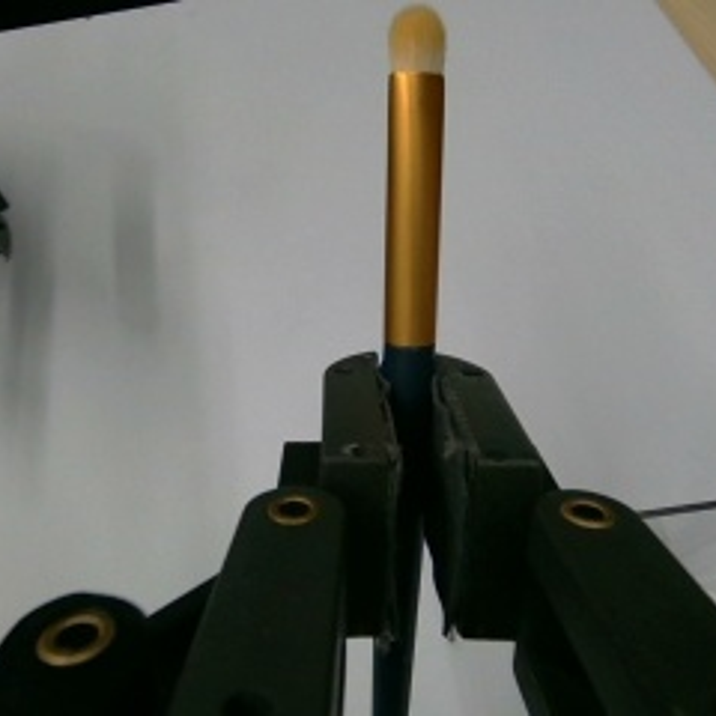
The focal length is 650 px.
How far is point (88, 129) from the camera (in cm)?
40.0
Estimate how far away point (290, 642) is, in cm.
5.2
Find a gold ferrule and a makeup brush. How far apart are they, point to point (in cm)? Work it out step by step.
Gold ferrule: at (413, 186), depth ≈ 8.9 cm
Makeup brush: at (419, 37), depth ≈ 8.6 cm
Gap in the image plane ≈ 1.9 cm
Depth gap = 8.9 − 8.6 = 0.3 cm
Distance = √(gap in the image plane² + depth gap²) = √(1.9² + 0.3²) = 1.9 cm
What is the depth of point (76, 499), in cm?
28.7
